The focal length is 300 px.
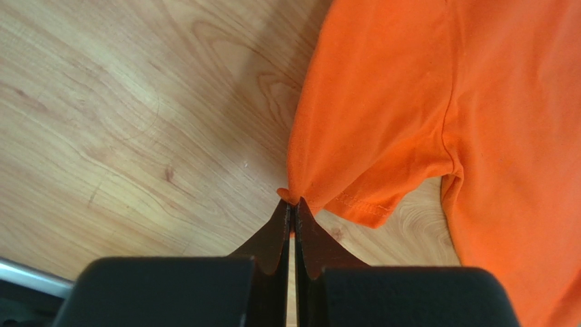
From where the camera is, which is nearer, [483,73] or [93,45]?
[93,45]

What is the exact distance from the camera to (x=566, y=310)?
0.396 m

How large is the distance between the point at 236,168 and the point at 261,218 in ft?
0.137

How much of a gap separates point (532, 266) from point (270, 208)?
0.337m

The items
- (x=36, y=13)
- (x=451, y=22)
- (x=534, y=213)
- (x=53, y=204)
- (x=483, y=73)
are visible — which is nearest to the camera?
(x=36, y=13)

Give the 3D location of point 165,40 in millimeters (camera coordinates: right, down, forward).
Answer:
(-67, -65, 151)

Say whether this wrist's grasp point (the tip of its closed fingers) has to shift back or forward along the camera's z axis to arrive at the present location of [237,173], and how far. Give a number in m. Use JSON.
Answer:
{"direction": "forward", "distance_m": 0.039}

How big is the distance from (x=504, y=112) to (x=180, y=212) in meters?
0.270

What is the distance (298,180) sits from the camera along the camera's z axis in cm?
17.5

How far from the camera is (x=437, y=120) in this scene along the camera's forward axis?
0.226 metres

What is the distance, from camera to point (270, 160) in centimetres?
19.3

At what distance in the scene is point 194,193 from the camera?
183mm

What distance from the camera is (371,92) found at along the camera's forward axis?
19.8cm

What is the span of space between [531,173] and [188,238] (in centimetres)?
31.9

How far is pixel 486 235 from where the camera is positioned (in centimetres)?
29.4

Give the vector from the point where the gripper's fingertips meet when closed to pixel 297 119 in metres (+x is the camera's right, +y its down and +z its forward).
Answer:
(0.003, -0.046, 0.024)

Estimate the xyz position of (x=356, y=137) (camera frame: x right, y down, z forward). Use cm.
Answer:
(4.2, -1.9, 20.1)

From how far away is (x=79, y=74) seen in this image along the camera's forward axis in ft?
0.471

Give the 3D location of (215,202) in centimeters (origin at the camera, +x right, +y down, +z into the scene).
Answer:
(-5.1, 2.4, 19.0)

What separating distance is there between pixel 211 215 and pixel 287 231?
0.107 meters

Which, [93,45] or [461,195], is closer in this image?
[93,45]

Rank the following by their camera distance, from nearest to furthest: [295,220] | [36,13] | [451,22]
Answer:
[295,220] < [36,13] < [451,22]

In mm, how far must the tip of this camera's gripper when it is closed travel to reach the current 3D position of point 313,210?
59

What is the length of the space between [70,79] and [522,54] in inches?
12.24

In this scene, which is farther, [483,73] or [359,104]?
[483,73]

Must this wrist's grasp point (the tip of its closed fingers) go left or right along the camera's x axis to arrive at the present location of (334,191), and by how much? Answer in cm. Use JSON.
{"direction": "right", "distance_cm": 2.8}

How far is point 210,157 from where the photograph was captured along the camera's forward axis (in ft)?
0.588
